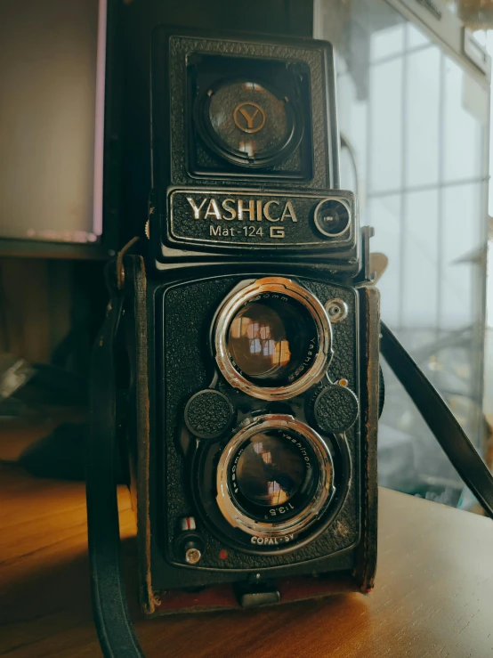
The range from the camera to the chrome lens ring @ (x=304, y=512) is 236mm.
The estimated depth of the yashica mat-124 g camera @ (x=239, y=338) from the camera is 234mm.
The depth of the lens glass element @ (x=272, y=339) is 237mm.
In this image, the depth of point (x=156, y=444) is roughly 231mm.
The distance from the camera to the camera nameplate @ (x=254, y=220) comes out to 229mm.
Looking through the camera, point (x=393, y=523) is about 298mm away.
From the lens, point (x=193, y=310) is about 230mm away.
